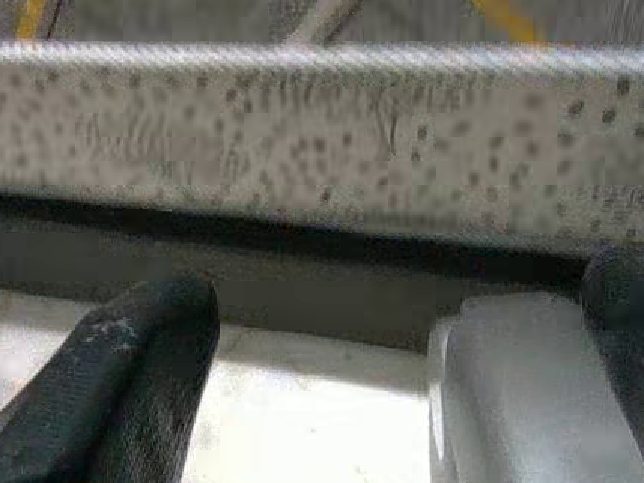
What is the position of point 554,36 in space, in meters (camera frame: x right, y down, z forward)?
(0.092, -0.081, 0.236)

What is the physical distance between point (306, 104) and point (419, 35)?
2.60 inches

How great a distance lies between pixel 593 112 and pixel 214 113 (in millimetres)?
187

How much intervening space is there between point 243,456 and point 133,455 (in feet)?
1.637

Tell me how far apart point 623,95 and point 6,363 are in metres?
0.634

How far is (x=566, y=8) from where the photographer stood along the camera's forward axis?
22.5cm

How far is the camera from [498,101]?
0.851 feet

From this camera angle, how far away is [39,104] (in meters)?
0.373

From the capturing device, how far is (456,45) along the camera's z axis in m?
0.256

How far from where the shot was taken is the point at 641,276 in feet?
0.272

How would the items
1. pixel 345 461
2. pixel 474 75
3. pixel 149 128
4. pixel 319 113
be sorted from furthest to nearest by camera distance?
pixel 345 461
pixel 149 128
pixel 319 113
pixel 474 75

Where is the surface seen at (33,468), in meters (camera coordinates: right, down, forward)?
(-0.026, 0.021, 0.057)

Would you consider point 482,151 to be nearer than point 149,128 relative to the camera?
Yes

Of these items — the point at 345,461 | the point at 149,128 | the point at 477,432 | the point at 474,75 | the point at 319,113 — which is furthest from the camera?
the point at 345,461

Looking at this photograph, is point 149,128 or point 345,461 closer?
point 149,128

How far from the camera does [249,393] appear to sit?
22.13 inches

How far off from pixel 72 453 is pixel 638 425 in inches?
2.81

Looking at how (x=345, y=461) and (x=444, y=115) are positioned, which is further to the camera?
(x=345, y=461)

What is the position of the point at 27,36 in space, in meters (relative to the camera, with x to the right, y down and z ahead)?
(-0.152, -0.106, 0.330)

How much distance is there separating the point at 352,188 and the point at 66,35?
167mm

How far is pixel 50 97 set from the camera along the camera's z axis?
36.3cm

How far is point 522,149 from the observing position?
281 millimetres

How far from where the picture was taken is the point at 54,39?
327 millimetres
